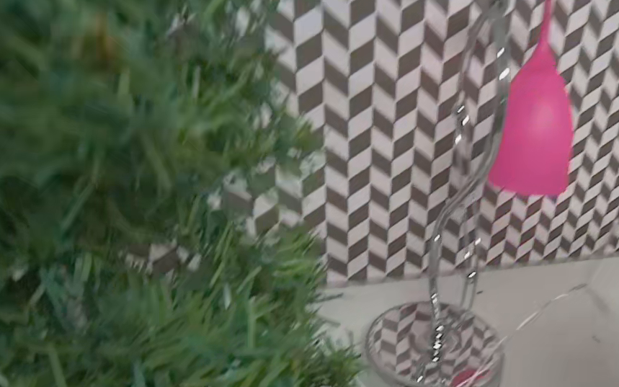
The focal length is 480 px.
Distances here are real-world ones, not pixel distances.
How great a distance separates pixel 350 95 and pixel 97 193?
396 millimetres

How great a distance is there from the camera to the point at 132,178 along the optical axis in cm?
16.0

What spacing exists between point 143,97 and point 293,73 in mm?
377

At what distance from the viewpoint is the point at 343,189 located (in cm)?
57.3

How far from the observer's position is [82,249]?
0.550 feet

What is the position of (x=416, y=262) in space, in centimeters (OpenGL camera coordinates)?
(14.1, -8.4, -62.8)

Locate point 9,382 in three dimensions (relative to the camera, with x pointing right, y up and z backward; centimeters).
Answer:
(-8.6, -5.4, -16.5)

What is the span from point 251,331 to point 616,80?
60.0cm

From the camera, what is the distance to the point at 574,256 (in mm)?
668

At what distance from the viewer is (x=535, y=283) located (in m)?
0.60

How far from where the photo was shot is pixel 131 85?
0.493ft

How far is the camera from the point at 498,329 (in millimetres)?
513

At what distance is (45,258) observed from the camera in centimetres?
16.0

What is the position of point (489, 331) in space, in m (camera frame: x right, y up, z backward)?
(0.189, -0.135, -0.474)

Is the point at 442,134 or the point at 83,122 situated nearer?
the point at 83,122

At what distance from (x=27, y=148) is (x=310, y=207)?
44.1 centimetres

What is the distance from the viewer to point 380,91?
535mm

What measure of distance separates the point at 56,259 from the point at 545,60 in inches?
15.25

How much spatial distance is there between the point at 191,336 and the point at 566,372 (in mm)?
436
